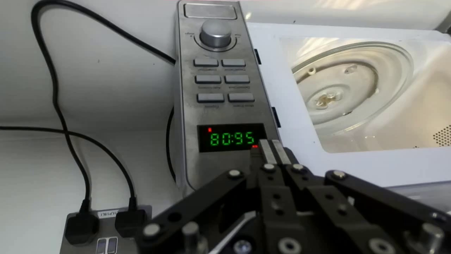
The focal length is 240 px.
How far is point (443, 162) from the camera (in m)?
0.237
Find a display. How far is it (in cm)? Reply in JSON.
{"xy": [221, 137], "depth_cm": 18.8}
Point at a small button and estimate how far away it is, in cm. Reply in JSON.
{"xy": [204, 97], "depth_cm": 20.5}
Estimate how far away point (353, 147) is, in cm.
55.3
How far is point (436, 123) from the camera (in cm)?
41.8
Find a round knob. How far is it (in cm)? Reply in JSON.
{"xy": [216, 31], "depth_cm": 24.3}
